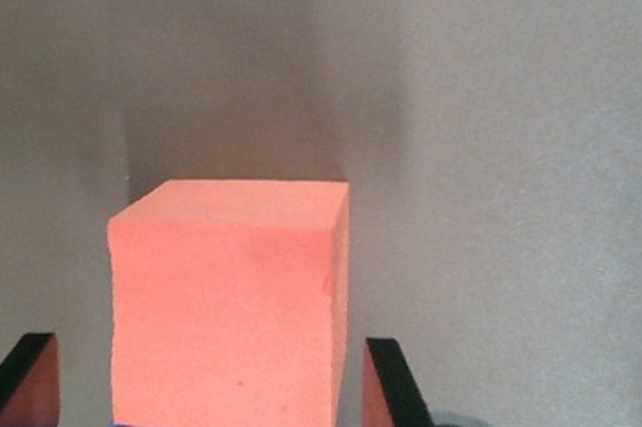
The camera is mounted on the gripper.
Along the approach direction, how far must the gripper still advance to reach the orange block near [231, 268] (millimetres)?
11 mm

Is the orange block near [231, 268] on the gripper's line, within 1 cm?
nope

